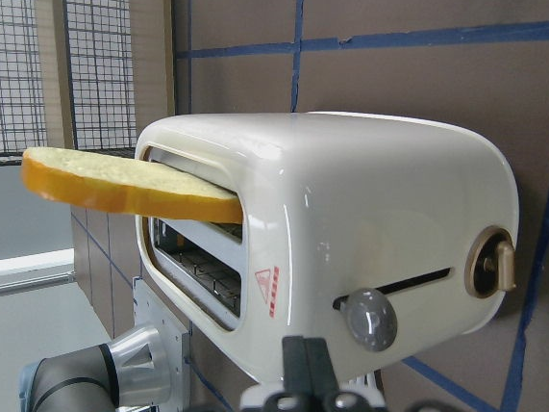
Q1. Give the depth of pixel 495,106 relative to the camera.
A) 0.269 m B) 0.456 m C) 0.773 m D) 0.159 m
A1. A)

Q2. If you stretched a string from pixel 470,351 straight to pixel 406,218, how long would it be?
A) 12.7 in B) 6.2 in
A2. B)

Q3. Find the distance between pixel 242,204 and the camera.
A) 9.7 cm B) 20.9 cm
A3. B)

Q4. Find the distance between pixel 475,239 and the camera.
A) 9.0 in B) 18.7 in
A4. A)

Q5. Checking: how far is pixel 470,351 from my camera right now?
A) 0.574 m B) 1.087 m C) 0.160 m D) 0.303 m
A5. D)

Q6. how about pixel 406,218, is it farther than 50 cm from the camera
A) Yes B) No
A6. B)

